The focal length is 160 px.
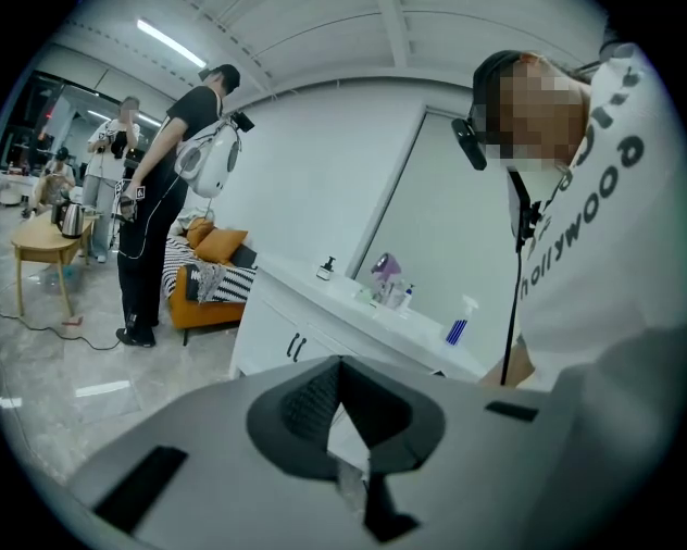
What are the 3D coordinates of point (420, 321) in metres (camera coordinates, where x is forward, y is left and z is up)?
(0.865, -0.436, -0.263)

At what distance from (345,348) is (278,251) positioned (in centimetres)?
101.2

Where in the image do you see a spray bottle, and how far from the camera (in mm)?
[458,325], 659 mm

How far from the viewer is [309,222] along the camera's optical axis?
119.9 cm

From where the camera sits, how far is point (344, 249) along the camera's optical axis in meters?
1.087

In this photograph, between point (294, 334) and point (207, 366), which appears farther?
point (207, 366)

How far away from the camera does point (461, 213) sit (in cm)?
99.1

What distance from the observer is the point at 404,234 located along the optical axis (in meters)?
1.129

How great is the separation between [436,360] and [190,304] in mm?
1224

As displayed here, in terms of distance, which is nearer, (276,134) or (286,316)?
(286,316)

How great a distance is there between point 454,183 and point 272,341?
1.562 meters

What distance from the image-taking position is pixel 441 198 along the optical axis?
1.041m

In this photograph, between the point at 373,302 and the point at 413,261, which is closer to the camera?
the point at 373,302

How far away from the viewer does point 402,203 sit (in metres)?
1.141

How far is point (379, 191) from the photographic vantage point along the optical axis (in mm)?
1022

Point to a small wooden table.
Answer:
[45,242]

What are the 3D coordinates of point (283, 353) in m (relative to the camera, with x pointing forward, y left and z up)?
(0.649, 0.262, -0.343)

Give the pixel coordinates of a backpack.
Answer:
(211, 161)

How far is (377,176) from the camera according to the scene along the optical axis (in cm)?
103.2

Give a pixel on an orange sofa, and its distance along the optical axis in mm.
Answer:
[202, 314], 840 mm

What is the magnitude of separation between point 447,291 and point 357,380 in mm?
1166
